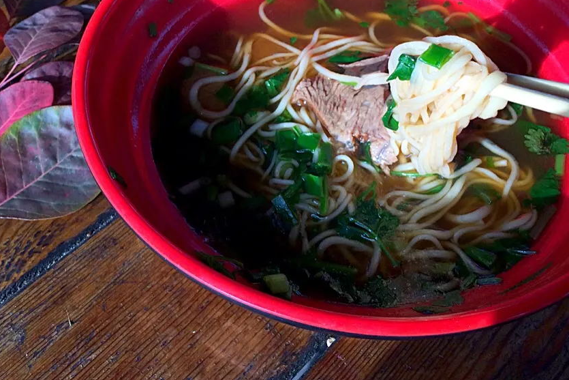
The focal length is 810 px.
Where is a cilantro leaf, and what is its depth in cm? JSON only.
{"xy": [369, 224], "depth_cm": 31.6}
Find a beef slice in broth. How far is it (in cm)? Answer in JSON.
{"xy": [351, 109], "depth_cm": 33.9}
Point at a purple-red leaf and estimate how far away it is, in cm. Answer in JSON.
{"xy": [38, 169], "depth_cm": 30.3}
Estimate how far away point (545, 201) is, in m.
0.31
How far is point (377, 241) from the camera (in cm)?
31.1
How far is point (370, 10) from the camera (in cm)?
36.4
